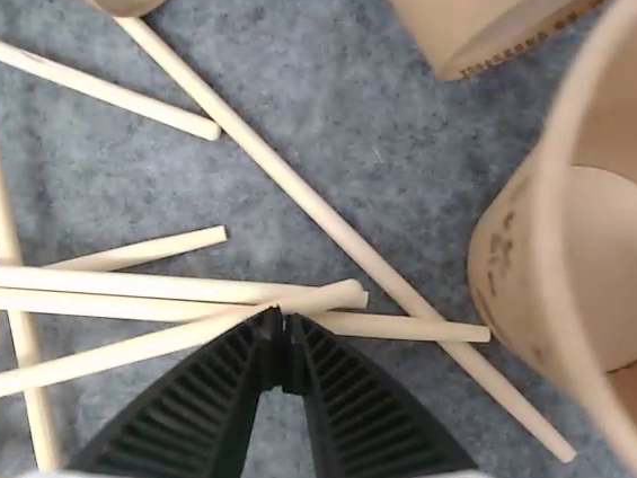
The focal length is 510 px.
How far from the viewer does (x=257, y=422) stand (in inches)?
5.40

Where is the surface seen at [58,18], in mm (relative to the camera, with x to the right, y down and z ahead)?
(-80, -68, 158)

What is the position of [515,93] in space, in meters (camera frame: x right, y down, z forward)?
(0.054, -0.040, 0.140)

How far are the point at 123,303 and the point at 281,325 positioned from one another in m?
0.041

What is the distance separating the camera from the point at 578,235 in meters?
0.134

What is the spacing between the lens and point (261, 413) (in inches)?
5.41

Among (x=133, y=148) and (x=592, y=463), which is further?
(x=133, y=148)

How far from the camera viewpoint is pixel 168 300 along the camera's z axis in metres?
0.131

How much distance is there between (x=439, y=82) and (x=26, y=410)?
14.8 centimetres

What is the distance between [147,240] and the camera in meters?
0.147

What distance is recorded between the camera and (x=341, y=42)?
147 millimetres

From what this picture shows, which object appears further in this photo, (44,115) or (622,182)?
(44,115)

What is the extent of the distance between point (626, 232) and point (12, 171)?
0.570 feet

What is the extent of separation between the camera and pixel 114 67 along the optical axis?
154 mm

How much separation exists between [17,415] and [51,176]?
0.227 ft

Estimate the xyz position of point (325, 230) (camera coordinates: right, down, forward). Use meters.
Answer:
(0.002, -0.002, 0.138)

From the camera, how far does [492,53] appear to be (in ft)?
0.459

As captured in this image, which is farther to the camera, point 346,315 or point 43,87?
point 43,87

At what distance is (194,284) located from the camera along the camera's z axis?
130mm

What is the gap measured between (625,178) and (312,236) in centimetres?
8.4

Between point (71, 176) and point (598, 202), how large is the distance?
0.485ft
